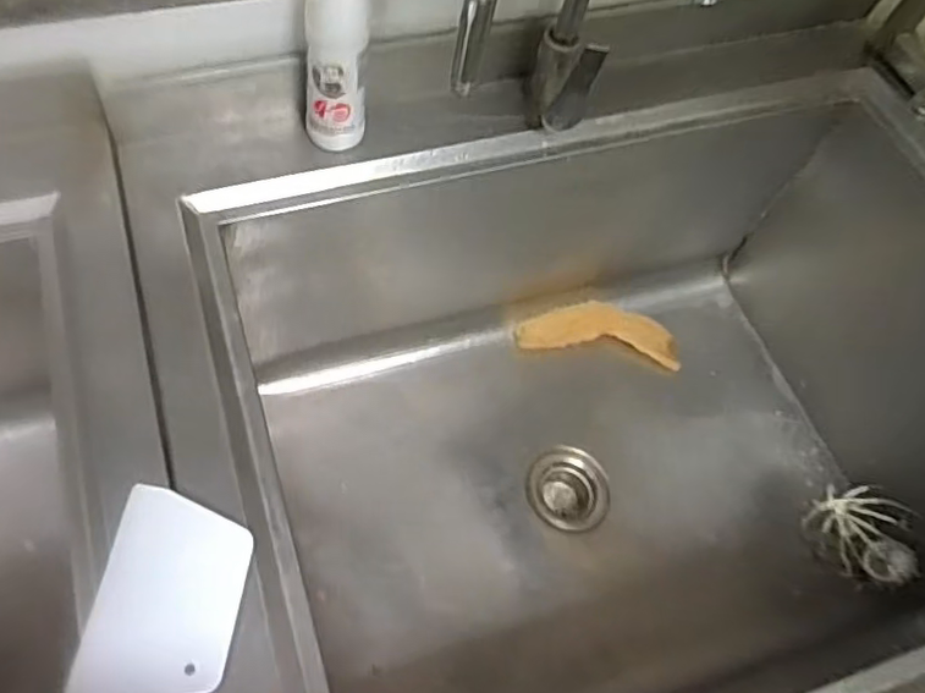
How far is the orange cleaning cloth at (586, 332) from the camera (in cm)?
115.5
